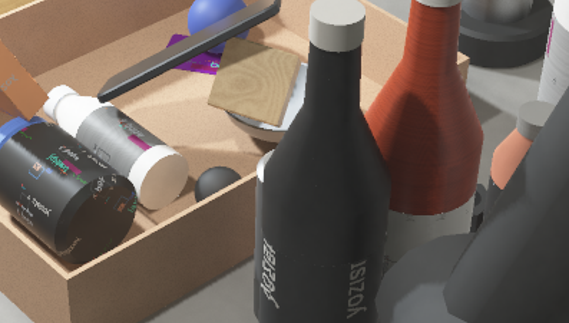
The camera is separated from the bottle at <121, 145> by 105.5 cm.
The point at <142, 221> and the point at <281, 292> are 25.2 cm apart.
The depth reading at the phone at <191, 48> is 104.4 cm.
